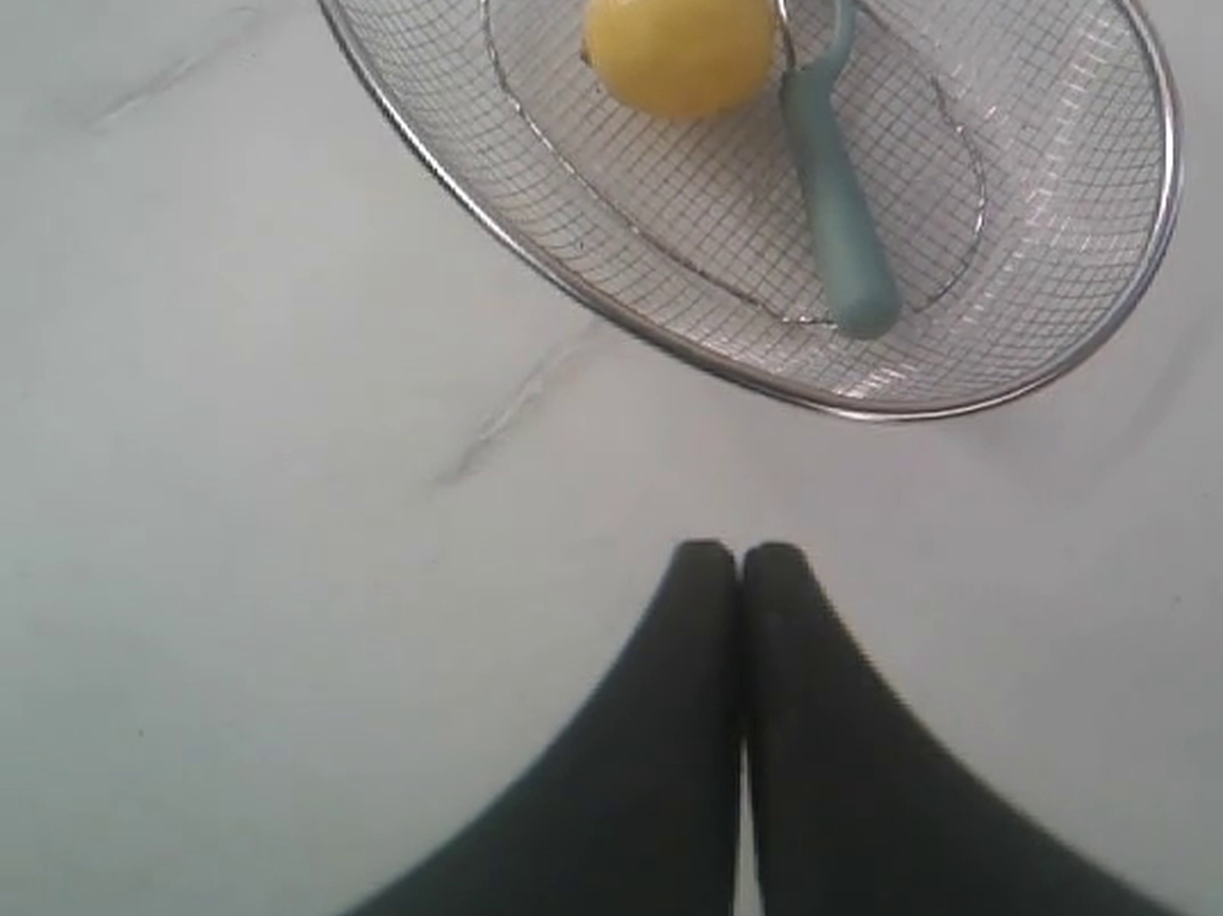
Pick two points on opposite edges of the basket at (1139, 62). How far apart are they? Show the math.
True size: about 24.5 cm
Edges: (395, 127), (1176, 127)
Size in the image = 1176 - 395 = 781 px
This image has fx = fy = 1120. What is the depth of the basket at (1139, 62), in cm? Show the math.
Distance from the camera = focal length * true size / size in the image = 1120 * 24.5 / 781 = 35.1 cm
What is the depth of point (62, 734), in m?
0.348
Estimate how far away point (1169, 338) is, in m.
0.411
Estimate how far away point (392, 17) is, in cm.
39.2
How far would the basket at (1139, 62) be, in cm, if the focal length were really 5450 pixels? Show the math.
Distance from the camera = focal length * true size / size in the image = 5450 * 24.5 / 781 = 171.0 cm
